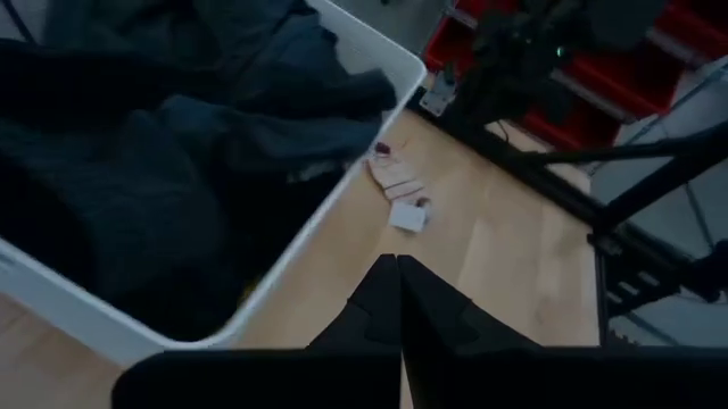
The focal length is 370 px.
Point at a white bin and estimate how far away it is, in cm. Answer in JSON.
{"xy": [109, 324], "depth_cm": 16.8}
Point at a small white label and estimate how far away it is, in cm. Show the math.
Pixel: (407, 216)
Edges: (390, 212), (425, 222)
Span in the image = sqrt((425 - 390)**2 + (222 - 212)**2) = 36 px
Physical span ~ 5.3 cm
Distance from the camera = focal length * physical span / span in the image = 370 * 5.3 / 36 = 54.5 cm
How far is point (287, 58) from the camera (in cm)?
29.6
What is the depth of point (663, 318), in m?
2.071
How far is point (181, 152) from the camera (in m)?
0.224
